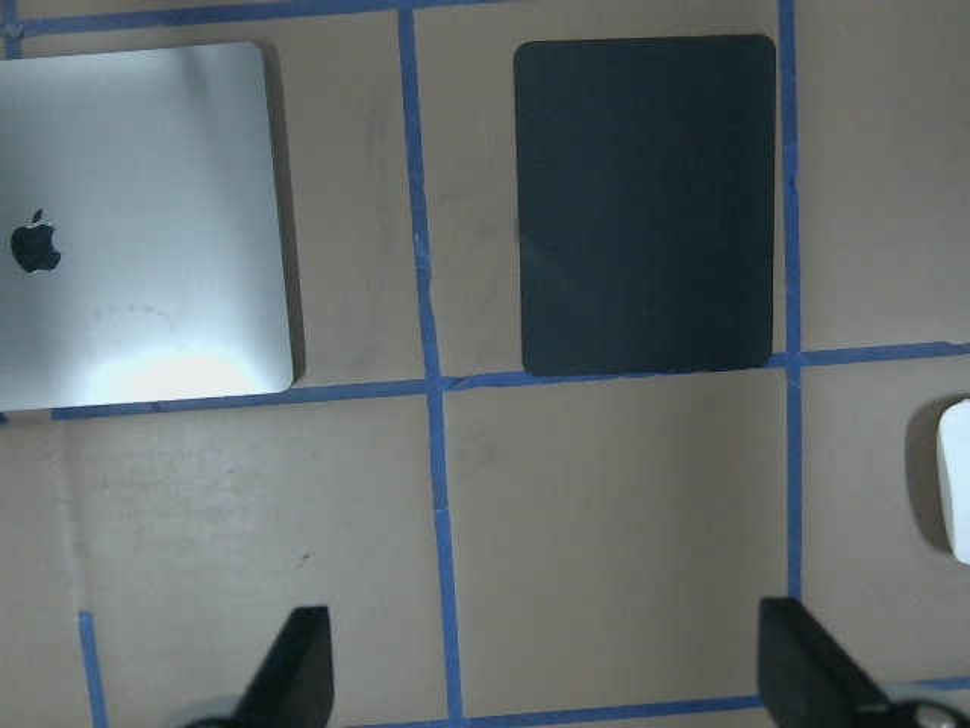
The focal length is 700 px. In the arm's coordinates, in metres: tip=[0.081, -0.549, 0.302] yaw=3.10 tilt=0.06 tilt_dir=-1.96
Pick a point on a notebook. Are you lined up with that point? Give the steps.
Notebook: pixel (143, 288)
Going straight down, the gripper lands at: (499, 425)
Gap right in the picture ≈ -0.222 m
Gap up in the picture ≈ 0.095 m
Picture right, in the arm's axes = (cos(yaw), sin(yaw)) = (cos(3.10), sin(3.10)) = (-0.999, 0.042)
Picture up, in the arm's axes = (-sin(yaw), cos(yaw)) = (-0.042, -0.999)
Move = gap right × picture right + gap up × picture up = -0.222 × (-0.999, 0.042) + 0.095 × (-0.042, -0.999) = (0.218, -0.104) m
Target = tip + move = (0.081, -0.549) + (0.218, -0.104) = (0.299, -0.653) m
Distance to move = √(0.218² + (-0.104)²) = 0.242 m
Lined up (within 0.02 m)? 0.242 ≥ 0.02, so no
